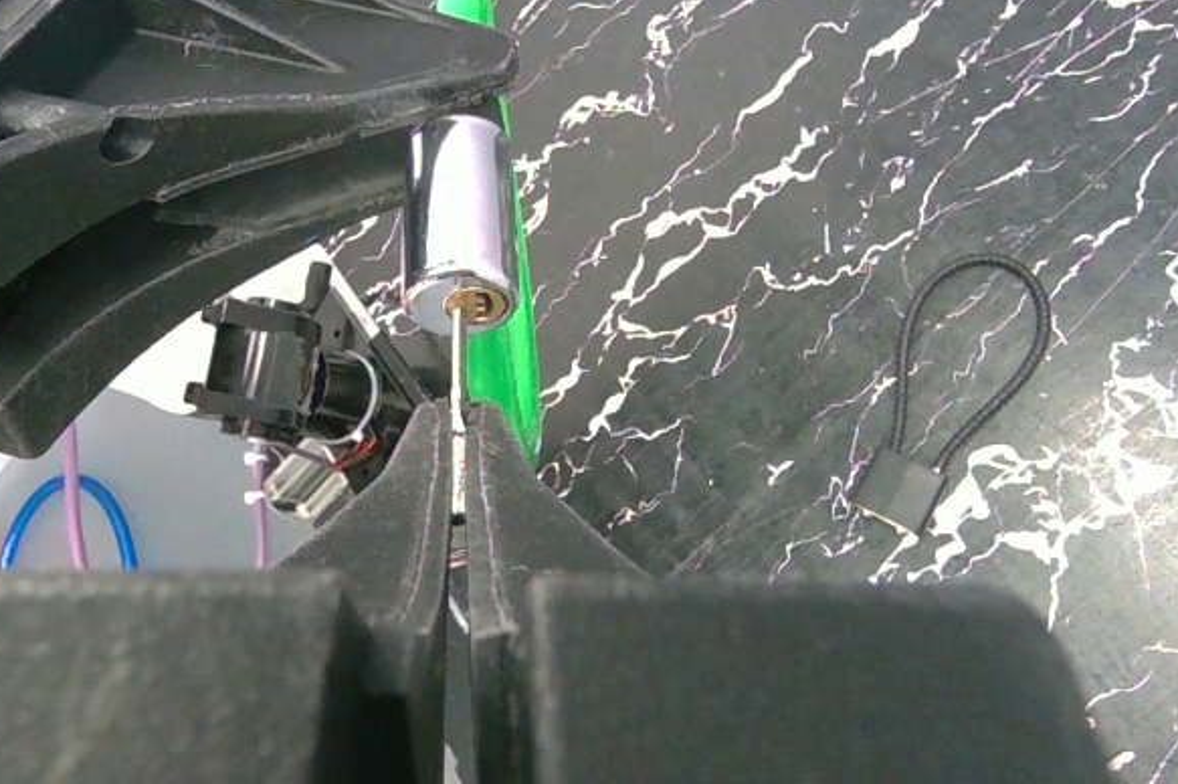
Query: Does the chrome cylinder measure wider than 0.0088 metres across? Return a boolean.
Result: true
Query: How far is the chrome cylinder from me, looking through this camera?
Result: roughly 0.154 metres
